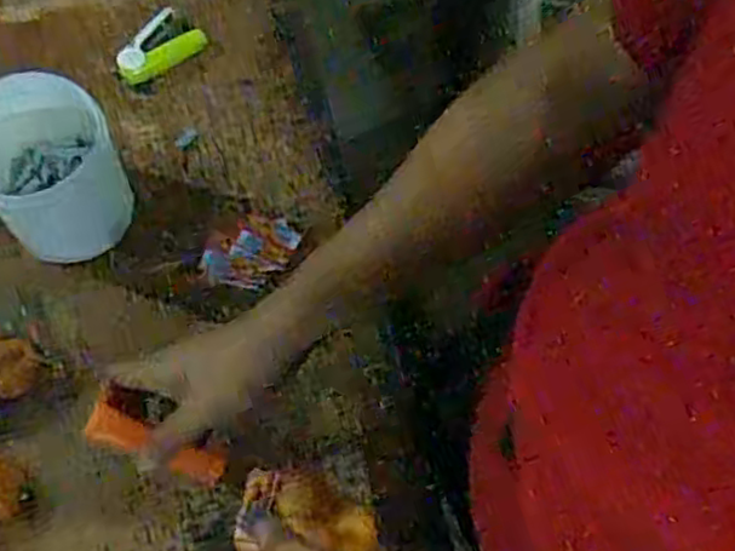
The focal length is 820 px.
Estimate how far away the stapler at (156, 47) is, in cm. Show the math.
Edge pixels: (127, 84), (188, 23)
Physical size ~ 8.2 cm
Apparent size = sqrt((188 - 127)**2 + (84 - 23)**2) = 86 px
Depth = focal length * physical size / apparent size = 820 * 8.2 / 86 = 78.2 cm
